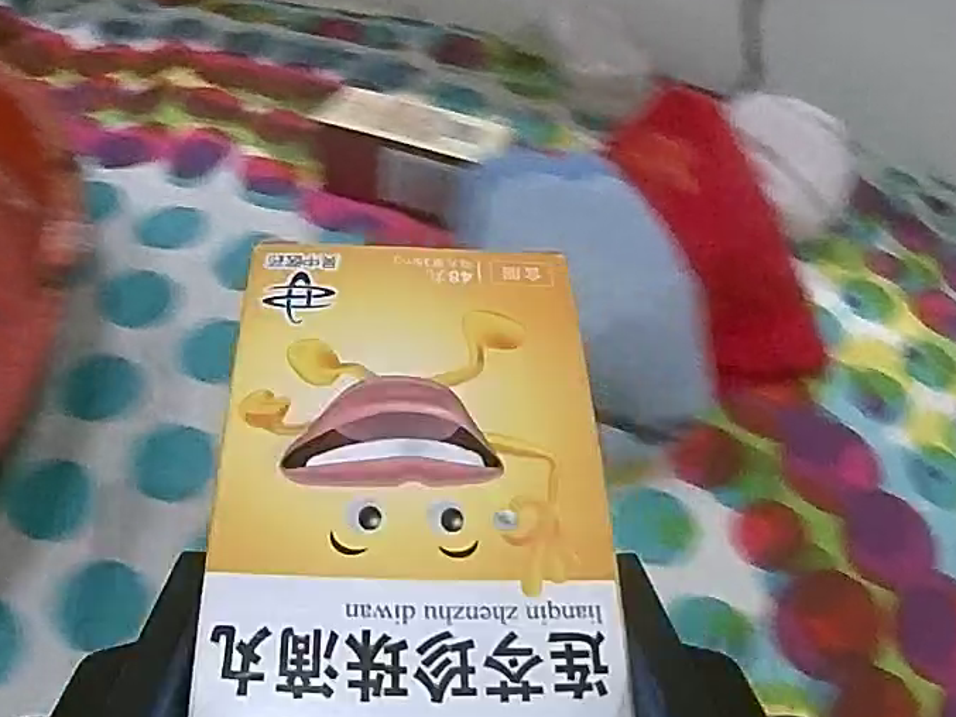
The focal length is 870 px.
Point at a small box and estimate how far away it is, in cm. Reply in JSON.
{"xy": [413, 652], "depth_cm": 8.9}
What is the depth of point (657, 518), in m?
0.213
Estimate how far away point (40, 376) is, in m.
0.231
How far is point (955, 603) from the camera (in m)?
0.196
